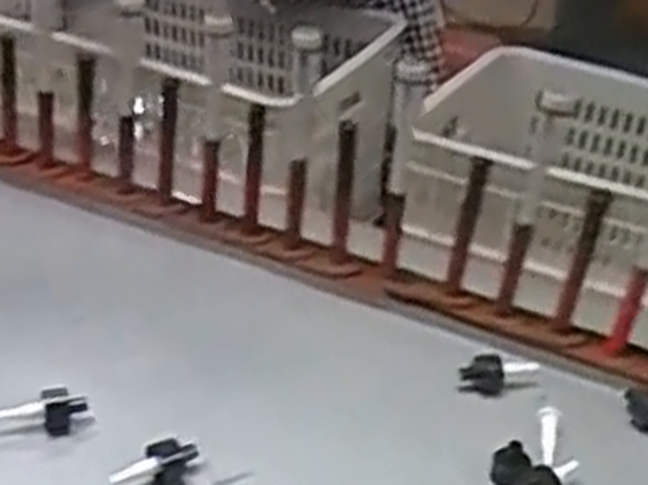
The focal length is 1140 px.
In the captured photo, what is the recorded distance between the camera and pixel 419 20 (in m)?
1.356

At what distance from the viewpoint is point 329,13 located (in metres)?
1.369

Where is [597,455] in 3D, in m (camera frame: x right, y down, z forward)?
(0.213, 0.166, 0.887)

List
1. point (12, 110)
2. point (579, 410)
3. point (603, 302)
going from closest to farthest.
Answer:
1. point (579, 410)
2. point (603, 302)
3. point (12, 110)

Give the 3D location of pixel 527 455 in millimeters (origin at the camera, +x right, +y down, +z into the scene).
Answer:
(154, 161, 861)

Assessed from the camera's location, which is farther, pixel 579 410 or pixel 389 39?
pixel 389 39

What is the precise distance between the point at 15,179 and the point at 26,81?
190 millimetres

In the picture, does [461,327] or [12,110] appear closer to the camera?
[461,327]

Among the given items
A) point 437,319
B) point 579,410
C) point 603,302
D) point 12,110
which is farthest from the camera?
point 12,110

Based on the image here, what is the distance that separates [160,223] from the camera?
1.087 meters

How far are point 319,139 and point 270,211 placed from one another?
126mm

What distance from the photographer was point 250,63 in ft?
4.760

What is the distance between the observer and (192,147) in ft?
3.934

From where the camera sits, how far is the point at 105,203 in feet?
3.638

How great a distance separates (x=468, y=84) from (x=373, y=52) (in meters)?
0.110

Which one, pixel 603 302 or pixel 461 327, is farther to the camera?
pixel 603 302

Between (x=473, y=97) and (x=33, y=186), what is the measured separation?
0.485 meters

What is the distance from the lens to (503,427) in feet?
2.972

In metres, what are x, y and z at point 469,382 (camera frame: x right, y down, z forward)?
(0.121, 0.117, 0.947)

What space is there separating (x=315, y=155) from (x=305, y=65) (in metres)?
0.289

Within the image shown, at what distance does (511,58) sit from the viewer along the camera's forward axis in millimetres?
1274

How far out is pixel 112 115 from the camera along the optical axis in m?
1.145

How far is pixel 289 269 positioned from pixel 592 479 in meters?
0.338
